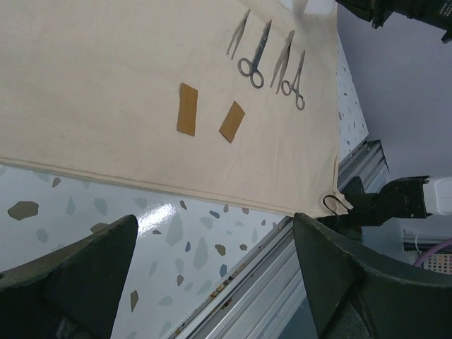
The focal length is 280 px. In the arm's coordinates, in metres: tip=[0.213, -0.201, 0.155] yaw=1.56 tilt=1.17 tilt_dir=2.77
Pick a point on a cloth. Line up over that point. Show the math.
Cloth: pixel (94, 70)
Spot straight below the gripper: (118, 220)
Offset right in the image ≈ -0.035 m
Offset up in the image ≈ 0.138 m
Image right, in the arm's axes = (cos(yaw), sin(yaw)) = (cos(1.56), sin(1.56)) = (0.011, 1.000)
Image up, in the arm's axes = (-sin(yaw), cos(yaw)) = (-1.000, 0.011)
Move = offset right × image right + offset up × image up = -0.035 × (0.011, 1.000) + 0.138 × (-1.000, 0.011) = (-0.138, -0.033) m
Target = tip + move = (0.213, -0.201) + (-0.138, -0.033) = (0.075, -0.234) m
Length of the move = √((-0.138)² + (-0.033)²) = 0.142 m
Lined up already (within 0.02 m)? 0.142 ≥ 0.02, so no
